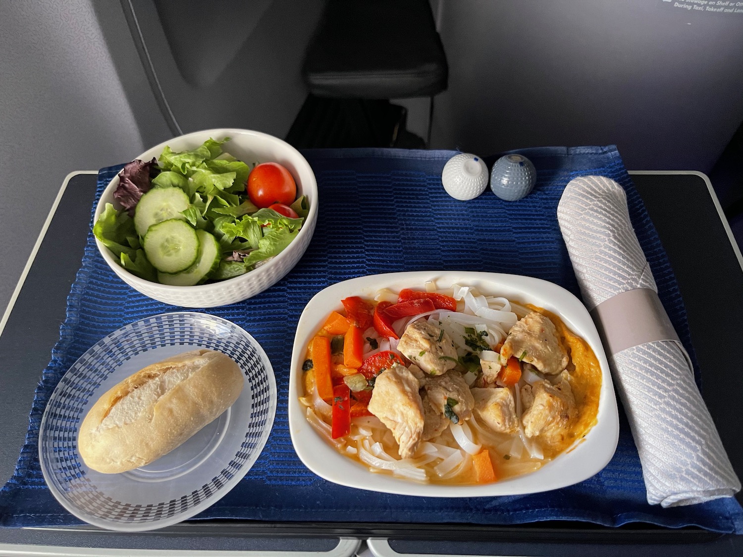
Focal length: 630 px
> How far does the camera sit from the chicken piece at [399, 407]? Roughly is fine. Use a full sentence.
The depth of the chicken piece at [399, 407] is 0.39 metres.
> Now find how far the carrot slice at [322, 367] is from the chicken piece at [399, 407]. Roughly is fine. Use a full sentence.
As the crow flies, the chicken piece at [399, 407] to the carrot slice at [322, 367] is 0.06 metres.
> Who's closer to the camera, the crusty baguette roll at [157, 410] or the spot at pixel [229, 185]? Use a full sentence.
Looking at the crusty baguette roll at [157, 410] and the spot at pixel [229, 185], the camera sits closer to the crusty baguette roll at [157, 410].
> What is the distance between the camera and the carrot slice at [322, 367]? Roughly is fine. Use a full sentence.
From the lens, the carrot slice at [322, 367] is about 0.42 metres away.
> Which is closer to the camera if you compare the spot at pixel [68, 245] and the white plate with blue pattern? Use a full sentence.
Of the spot at pixel [68, 245] and the white plate with blue pattern, the one in front from the camera's view is the white plate with blue pattern.
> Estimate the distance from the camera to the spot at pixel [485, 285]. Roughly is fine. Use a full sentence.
The picture puts the spot at pixel [485, 285] at a depth of 0.45 metres.
